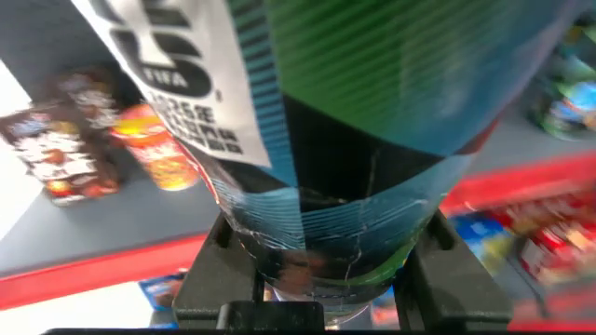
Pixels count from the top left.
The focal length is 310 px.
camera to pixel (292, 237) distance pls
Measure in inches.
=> 2.4
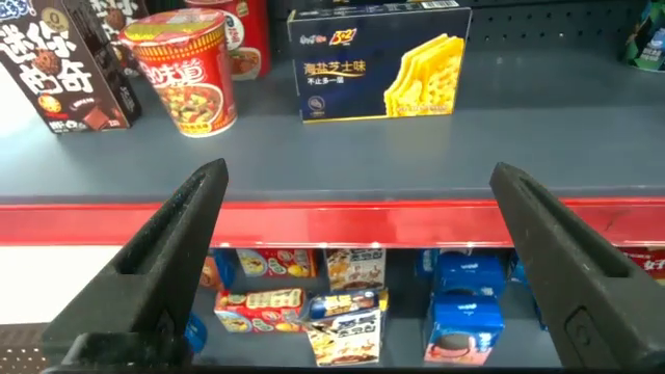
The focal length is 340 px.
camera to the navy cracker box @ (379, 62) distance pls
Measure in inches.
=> 11.9
